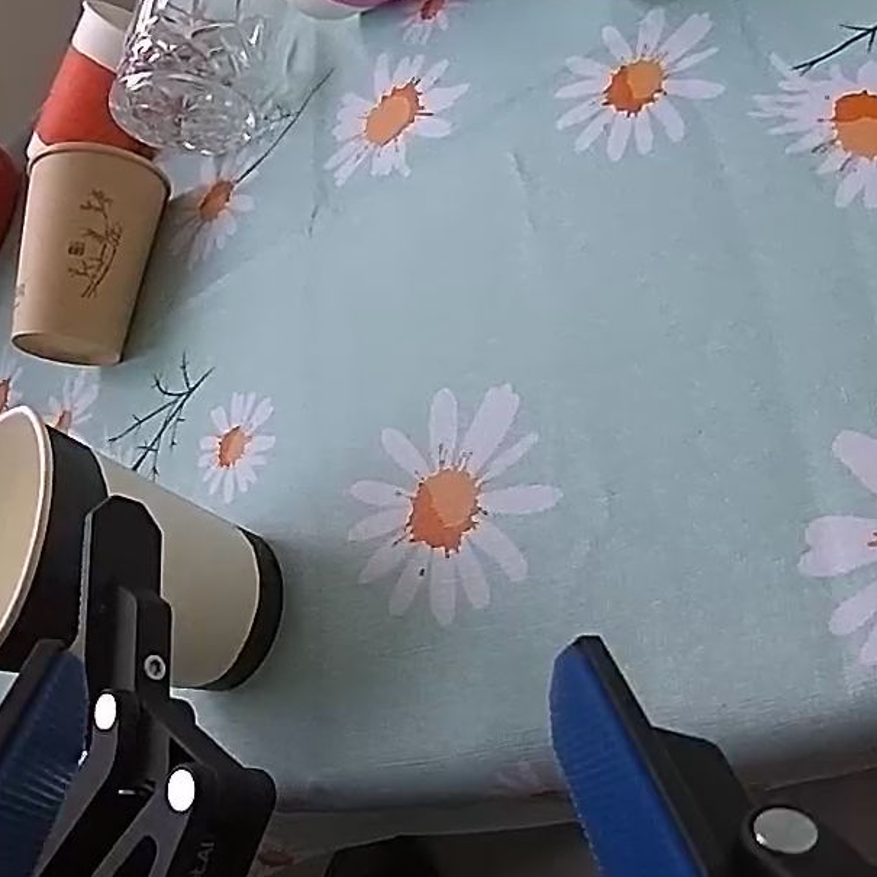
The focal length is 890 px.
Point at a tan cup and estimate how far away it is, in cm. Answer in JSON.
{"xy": [92, 203], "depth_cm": 37.4}
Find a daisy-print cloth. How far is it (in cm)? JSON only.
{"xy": [784, 315], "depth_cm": 18.0}
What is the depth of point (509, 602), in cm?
21.3
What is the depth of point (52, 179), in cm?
37.8
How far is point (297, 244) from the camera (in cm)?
32.9
